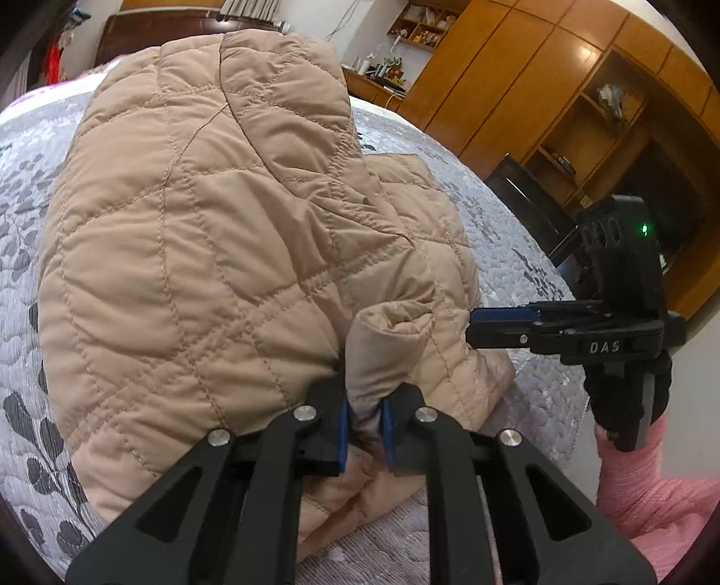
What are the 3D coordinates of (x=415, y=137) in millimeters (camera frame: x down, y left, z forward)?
(-402, -133, 607)

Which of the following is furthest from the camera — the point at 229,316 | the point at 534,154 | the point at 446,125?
the point at 446,125

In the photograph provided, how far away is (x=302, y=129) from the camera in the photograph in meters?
0.14

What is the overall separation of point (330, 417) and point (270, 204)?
3.50 inches

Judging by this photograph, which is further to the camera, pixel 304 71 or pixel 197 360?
pixel 304 71

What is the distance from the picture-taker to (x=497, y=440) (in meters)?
0.07

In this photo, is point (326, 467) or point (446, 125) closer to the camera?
point (326, 467)

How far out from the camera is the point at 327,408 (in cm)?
8.5

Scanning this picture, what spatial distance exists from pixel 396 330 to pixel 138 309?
0.09 meters

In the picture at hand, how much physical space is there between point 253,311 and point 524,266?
48.5 centimetres

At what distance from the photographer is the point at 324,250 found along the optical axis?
12.0 cm

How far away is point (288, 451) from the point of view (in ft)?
0.20

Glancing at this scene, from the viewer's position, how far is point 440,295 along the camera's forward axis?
6.64 inches

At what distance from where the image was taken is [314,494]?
0.08m

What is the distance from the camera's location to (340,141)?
0.487 feet

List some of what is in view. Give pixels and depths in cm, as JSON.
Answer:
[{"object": "jacket", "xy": [202, 251], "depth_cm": 9.3}]

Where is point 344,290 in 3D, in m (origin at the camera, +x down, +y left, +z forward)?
(-0.003, 0.008, 0.120)

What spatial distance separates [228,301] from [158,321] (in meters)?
0.03
